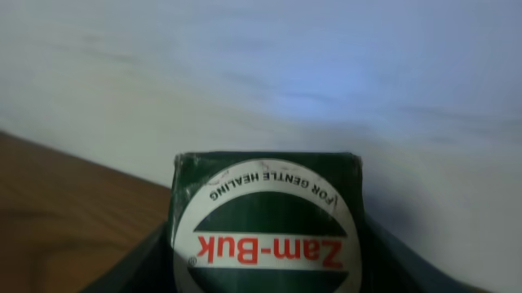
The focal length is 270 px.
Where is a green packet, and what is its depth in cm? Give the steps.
Pixel: (267, 224)
Opposite edges: (169, 222), (364, 222)
Apparent span = 364 - 169 = 195 px
Actual span ~ 5.8 cm
Depth = focal length * actual span / apparent span = 270 * 5.8 / 195 = 8.0 cm
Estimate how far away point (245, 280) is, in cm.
6.9
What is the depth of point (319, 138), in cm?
17.5
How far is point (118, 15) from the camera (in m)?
0.174
